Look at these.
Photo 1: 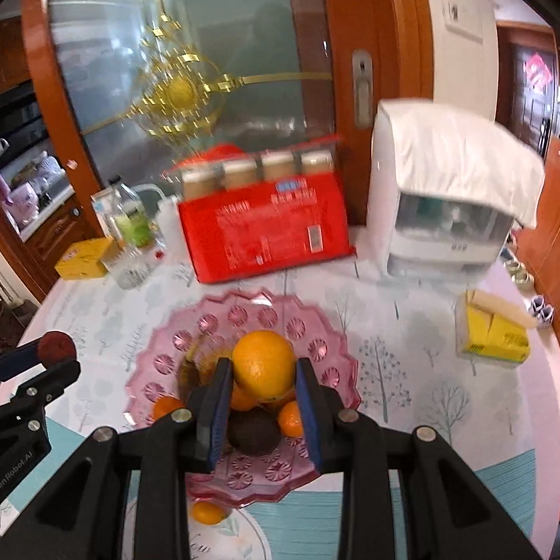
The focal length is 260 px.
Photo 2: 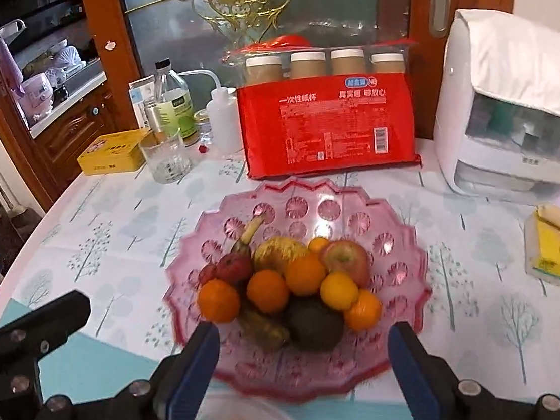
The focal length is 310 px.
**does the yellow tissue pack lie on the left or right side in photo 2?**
Right.

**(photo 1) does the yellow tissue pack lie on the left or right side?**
Left.

